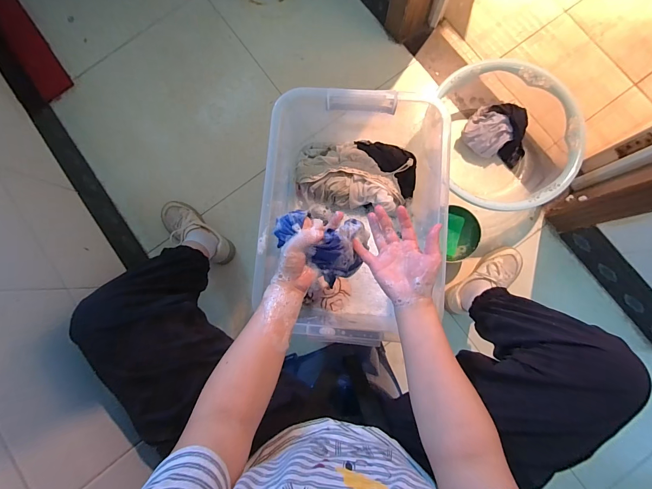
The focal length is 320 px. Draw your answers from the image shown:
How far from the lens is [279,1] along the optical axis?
3.217 ft

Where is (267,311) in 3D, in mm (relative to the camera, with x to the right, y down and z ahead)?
(-84, 96, 458)

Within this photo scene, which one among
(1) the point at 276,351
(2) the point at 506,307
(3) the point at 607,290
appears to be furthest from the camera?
(3) the point at 607,290

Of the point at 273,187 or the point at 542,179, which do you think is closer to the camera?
the point at 273,187

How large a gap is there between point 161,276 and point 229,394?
0.267 metres

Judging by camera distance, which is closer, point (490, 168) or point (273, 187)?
point (273, 187)

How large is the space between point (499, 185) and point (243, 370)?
823 millimetres

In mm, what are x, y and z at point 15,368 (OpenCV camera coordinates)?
(-409, 164, 421)

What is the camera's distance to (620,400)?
40.7cm

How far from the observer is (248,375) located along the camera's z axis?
1.328 ft

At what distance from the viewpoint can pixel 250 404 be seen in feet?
1.285

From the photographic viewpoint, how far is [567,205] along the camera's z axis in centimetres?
81.8

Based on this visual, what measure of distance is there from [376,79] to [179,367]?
91.2cm

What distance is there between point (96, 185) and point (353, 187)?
732 millimetres

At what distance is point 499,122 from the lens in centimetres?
82.5

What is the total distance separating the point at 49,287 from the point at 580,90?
138.7 centimetres

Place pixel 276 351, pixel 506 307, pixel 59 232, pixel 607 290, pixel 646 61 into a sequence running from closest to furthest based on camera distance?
pixel 276 351 < pixel 506 307 < pixel 59 232 < pixel 607 290 < pixel 646 61

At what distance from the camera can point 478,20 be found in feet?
3.202

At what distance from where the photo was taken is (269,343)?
17.10 inches

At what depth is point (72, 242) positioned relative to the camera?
2.208ft

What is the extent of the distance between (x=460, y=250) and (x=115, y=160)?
3.336ft

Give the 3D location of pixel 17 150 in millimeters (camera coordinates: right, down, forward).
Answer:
(-676, -206, 701)

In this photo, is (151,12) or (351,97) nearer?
(351,97)
